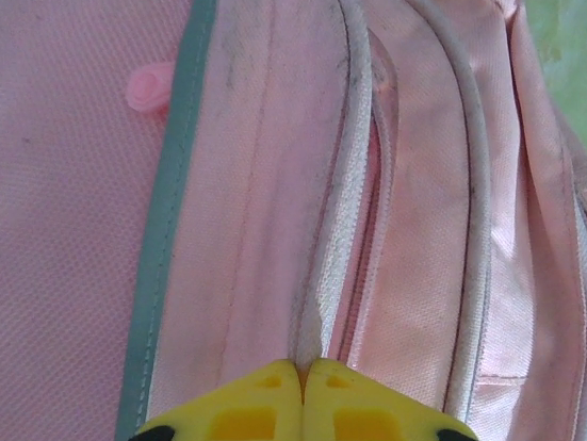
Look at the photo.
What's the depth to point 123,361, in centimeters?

12.1 centimeters.

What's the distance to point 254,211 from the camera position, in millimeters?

115 millimeters.

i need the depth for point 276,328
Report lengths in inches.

3.9 inches.

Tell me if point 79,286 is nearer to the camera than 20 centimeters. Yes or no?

Yes.

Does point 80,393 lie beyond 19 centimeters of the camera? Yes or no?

No.

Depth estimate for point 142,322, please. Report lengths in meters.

0.120 meters.

